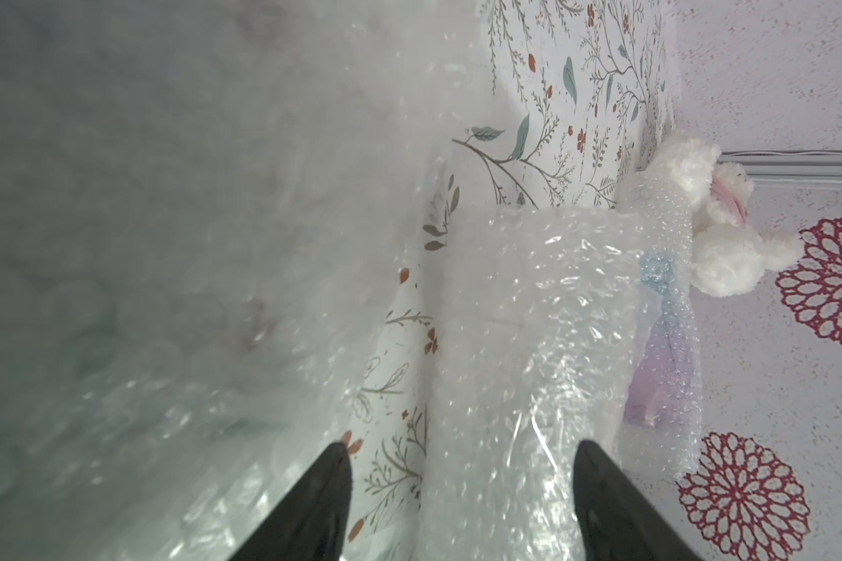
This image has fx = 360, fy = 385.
Input: Which of the gripper's sides, left or right, faces away from the plush toy from the wrist camera's view? Answer in JSON.
Output: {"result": "left"}
Input: In a photo editor, should I drag the bubble wrap roll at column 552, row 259 left or right to bring it horizontally closer to the plush toy? Answer in JSON.
Output: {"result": "right"}
Input: The bubble wrap roll sits toward which compass direction, west or east, if this photo was taken with the camera level and looking north? Answer in JSON.
Output: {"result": "east"}
